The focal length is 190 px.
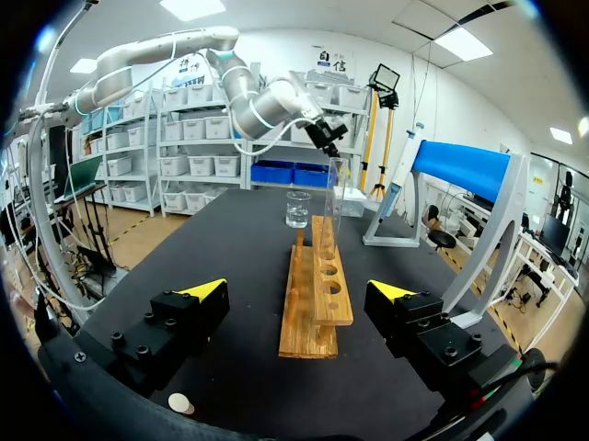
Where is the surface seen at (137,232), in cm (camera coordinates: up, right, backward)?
(-19.8, -185.4, -166.2)

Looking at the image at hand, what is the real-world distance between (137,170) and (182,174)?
4.074ft

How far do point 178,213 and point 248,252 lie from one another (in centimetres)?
238.4

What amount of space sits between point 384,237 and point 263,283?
324 millimetres

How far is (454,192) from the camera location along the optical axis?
5.262ft

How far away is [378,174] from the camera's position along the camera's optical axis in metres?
2.348

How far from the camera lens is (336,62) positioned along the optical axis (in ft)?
6.080

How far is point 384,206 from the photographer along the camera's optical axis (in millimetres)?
392

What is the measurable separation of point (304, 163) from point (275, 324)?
2231 millimetres

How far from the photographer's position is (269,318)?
237 millimetres

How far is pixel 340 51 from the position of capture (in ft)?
5.864

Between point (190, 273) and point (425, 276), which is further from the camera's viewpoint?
point (425, 276)

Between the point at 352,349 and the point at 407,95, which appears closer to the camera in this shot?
the point at 352,349

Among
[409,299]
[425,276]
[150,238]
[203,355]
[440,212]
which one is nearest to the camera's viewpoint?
[409,299]

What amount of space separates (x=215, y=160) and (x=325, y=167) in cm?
126.4

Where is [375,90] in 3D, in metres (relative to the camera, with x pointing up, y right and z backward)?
(1.180, 0.727, -1.443)

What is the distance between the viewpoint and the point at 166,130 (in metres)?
1.759

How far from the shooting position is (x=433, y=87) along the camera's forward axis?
184.3 centimetres

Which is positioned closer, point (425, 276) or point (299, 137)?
point (425, 276)

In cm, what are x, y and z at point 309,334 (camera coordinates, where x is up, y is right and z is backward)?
(-14.4, 1.3, -20.2)

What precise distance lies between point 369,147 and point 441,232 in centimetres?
111.6

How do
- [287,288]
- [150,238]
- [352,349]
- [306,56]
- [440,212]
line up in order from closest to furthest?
[352,349] → [287,288] → [150,238] → [306,56] → [440,212]

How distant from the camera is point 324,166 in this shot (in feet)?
7.495
